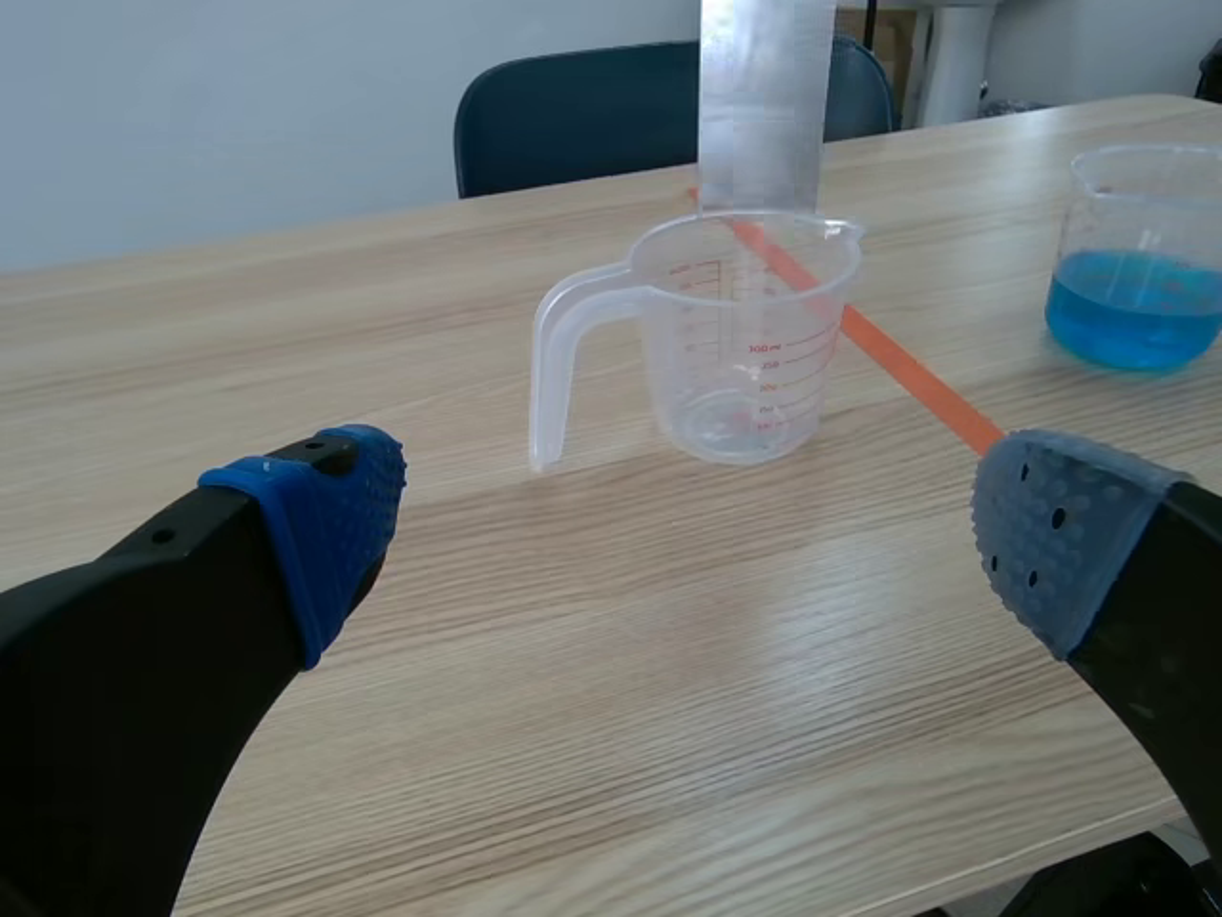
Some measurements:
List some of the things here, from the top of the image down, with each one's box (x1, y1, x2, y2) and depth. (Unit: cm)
- dark blue chair: [454, 36, 897, 199], 71.8 cm
- beaker with blue liquid: [1046, 145, 1222, 369], 34.7 cm
- clear plastic measuring cup: [531, 212, 863, 470], 27.7 cm
- orange tape strip: [733, 222, 1004, 455], 35.1 cm

